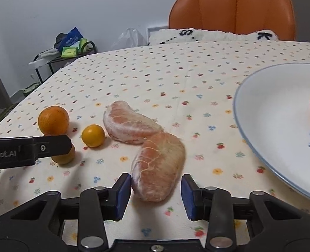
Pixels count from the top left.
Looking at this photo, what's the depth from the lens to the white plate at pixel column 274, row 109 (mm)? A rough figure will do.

Approx. 205 millimeters.

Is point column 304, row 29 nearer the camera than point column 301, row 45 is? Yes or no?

No.

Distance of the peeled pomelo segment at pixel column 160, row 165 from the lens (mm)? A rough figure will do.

Approx. 153 millimeters.

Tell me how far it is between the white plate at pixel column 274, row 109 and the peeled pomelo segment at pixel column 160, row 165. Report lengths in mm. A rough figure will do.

Approx. 139 millimeters.

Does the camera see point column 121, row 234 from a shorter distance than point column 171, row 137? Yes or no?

Yes.

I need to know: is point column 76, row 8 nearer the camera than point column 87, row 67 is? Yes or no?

No.

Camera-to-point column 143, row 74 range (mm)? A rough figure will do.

Approx. 360 millimeters.

